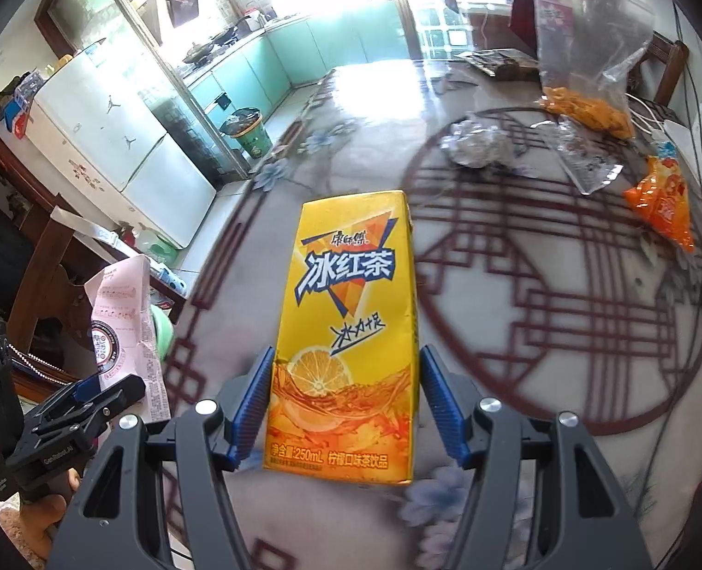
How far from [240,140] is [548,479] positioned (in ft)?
6.859

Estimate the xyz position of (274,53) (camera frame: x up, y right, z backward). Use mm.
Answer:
(2170, -720, -1928)

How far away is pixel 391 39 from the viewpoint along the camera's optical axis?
66.41 inches

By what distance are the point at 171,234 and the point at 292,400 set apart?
1.775 meters

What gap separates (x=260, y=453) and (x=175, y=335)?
0.608 ft

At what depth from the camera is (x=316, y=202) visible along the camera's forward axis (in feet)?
0.467

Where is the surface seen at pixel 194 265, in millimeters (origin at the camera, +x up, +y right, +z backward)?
(109, -928, -1500)

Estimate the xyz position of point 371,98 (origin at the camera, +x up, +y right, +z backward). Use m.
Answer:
(0.321, 0.035, -0.412)

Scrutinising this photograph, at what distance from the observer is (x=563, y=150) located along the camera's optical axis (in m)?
0.238

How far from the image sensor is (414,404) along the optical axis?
0.092 m

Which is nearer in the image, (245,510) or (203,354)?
(245,510)

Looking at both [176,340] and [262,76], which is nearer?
[176,340]

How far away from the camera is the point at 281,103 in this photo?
222.8 cm

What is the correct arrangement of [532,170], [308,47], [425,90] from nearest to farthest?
[532,170], [425,90], [308,47]

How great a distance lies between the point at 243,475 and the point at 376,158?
14.83 inches

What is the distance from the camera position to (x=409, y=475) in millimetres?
79

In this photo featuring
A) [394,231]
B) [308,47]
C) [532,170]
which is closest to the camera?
[394,231]

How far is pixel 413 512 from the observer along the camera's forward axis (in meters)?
0.156

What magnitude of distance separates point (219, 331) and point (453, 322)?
23.2 cm

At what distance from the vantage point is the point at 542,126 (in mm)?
280

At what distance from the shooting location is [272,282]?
0.286 meters

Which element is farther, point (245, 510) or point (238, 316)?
point (238, 316)

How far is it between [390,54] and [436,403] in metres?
2.697
